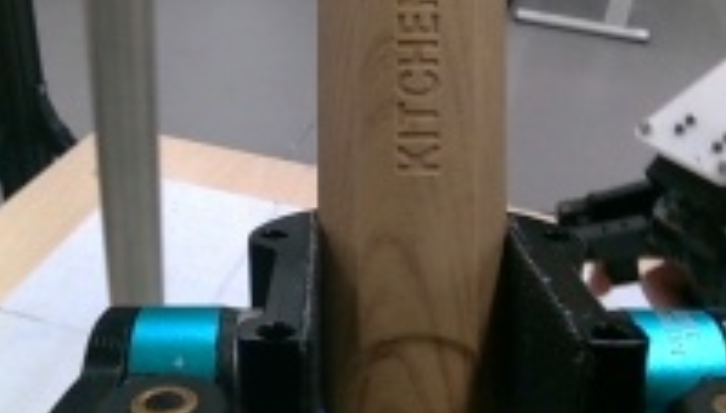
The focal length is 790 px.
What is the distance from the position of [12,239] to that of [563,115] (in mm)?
2111

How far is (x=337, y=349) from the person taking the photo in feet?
0.310

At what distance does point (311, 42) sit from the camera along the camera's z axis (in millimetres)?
2784

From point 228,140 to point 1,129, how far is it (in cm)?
80.3

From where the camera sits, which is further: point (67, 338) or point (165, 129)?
point (165, 129)

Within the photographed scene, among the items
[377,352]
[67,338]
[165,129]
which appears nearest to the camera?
[377,352]

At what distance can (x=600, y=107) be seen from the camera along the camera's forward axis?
2.571 meters

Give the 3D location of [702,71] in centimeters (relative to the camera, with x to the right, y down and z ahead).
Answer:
(123.2, -48.8, 295.1)

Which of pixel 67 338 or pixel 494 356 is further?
pixel 67 338

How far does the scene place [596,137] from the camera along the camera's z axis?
237.2cm

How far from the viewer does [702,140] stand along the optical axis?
37.4 cm

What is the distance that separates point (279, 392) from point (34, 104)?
144.4 centimetres

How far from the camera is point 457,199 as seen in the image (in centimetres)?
9.4

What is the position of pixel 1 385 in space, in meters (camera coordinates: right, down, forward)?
(-0.213, 0.105, 0.452)

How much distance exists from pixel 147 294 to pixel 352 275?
6.83 inches

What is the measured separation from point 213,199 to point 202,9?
2.466 meters

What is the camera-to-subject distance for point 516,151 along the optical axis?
7.356 ft

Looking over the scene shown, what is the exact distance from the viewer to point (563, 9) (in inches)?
133.65

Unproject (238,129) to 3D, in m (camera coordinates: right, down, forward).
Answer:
(-0.342, -0.208, 2.175)

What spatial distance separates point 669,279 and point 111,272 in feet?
0.989

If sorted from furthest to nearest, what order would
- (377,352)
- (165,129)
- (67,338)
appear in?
(165,129)
(67,338)
(377,352)

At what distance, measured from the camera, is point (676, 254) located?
41.1 centimetres
